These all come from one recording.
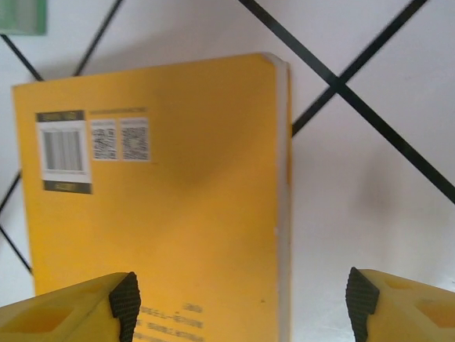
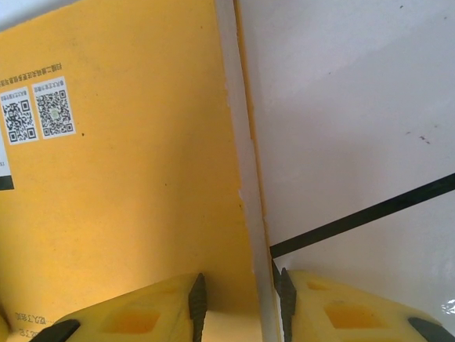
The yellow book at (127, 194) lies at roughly 96 millimeters from the camera.
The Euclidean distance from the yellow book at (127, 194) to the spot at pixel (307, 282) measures 59 millimeters.
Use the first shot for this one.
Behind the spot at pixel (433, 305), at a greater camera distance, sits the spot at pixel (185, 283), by 62 millimeters.
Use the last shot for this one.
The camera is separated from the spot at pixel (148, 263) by 98 millimeters.
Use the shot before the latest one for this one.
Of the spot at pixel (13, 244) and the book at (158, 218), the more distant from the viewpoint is the spot at pixel (13, 244).
